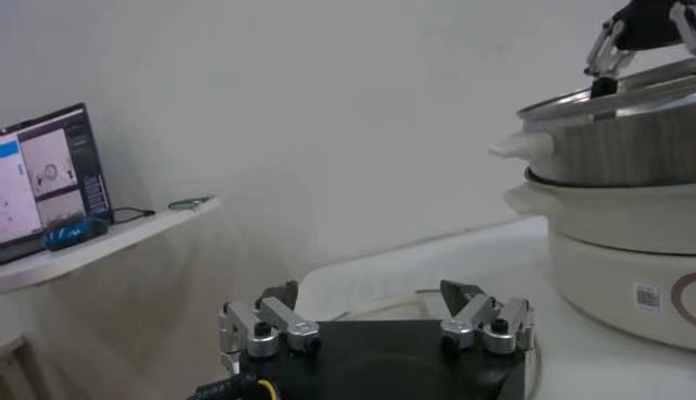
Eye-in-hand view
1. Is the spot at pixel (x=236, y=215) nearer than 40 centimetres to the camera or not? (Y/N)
N
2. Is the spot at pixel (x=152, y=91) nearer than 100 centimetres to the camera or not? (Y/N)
Y
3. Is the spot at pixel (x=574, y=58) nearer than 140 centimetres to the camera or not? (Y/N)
Y
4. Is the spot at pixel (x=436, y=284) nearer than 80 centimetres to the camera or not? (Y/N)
Y
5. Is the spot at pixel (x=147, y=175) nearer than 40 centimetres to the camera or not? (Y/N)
N
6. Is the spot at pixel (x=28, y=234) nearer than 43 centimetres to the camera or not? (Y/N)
N
